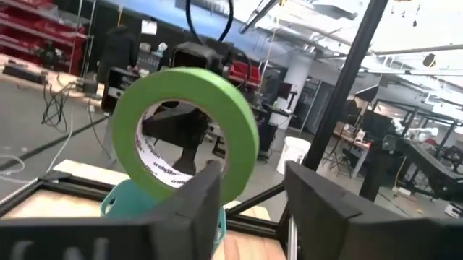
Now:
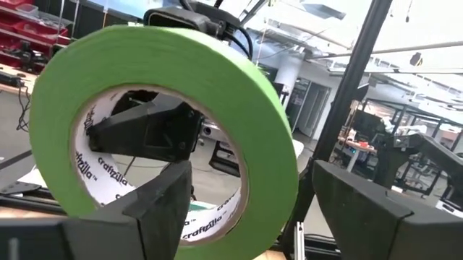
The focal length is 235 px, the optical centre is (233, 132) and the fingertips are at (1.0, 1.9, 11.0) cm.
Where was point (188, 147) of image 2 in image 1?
[197, 139]
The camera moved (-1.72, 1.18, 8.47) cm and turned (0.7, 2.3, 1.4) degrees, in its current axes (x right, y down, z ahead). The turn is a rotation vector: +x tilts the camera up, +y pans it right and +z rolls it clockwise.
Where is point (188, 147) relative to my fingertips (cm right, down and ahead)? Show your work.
Same point in image 1: (197, 139)
Lens distortion: small
With the camera's turn undone = (197, 139) rotated by (-0.7, -2.3, -1.4) degrees = (187, 143)
Parallax in y = 143 - 147 = -4 px, too small to triangulate
Depth ≈ 17.1 cm
Right of the camera = (x - centre x) · depth / focal length = (188 - 233) · 17.1 / 235 = -3.3 cm
Down from the camera = (y - centre y) · depth / focal length = (147 - 132) · 17.1 / 235 = 1.1 cm
From the fingertips = (right, down, depth) - fingertips = (-3.3, 1.1, 17.1) - (1.0, 1.9, 11.0) = (-4.3, -0.8, 6.1) cm
Would the fingertips close on that exact spot? no
